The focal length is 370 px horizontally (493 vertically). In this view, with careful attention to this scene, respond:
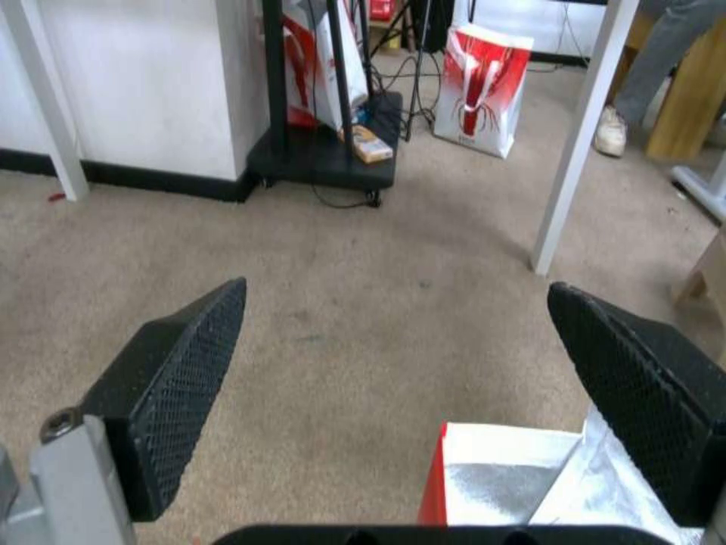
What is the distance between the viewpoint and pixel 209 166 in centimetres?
98.5

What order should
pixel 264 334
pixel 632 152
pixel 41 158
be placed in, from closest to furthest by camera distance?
pixel 264 334 < pixel 41 158 < pixel 632 152

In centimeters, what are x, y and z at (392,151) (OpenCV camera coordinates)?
(8.1, -28.3, 112.5)

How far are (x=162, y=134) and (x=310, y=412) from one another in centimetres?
72.7

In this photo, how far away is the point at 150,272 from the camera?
0.797m

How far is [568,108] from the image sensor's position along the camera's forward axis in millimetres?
1889

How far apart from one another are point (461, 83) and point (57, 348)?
4.218 feet

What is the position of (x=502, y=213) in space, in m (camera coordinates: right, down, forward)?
(0.408, -0.139, 1.094)

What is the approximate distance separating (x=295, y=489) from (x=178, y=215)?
0.689 metres

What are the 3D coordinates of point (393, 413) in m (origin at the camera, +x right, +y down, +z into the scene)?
(0.045, 0.170, 0.601)

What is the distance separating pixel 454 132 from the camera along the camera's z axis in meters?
1.416

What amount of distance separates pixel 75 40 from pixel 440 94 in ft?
3.684

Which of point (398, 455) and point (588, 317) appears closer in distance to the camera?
point (588, 317)

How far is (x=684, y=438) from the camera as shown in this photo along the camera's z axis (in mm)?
73

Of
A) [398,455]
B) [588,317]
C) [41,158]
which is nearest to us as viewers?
[588,317]

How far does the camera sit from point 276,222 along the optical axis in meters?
0.961

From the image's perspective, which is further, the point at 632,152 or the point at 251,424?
the point at 632,152

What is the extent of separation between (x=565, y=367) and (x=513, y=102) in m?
0.872

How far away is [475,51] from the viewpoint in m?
1.287

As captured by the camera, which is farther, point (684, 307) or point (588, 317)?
point (684, 307)

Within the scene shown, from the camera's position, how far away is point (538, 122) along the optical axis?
5.571 feet

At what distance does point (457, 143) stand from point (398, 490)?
3.801 feet

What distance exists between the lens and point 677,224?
1137 millimetres
